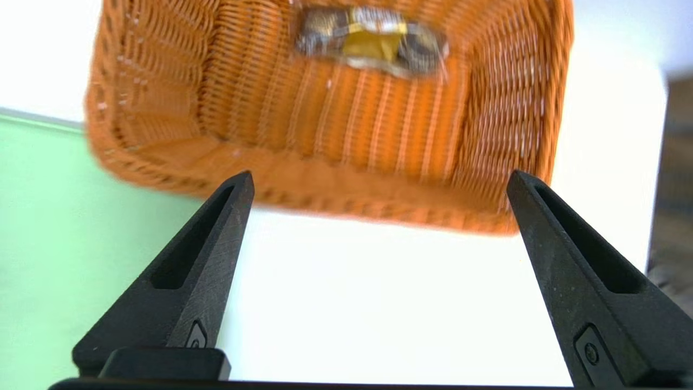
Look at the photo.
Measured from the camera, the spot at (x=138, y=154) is 21 centimeters away.
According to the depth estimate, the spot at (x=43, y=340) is 27 centimeters from the camera.
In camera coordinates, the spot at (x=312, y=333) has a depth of 30 centimeters.
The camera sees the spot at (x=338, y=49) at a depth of 30 centimeters.
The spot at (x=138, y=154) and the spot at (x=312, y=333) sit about 20 centimeters from each other.
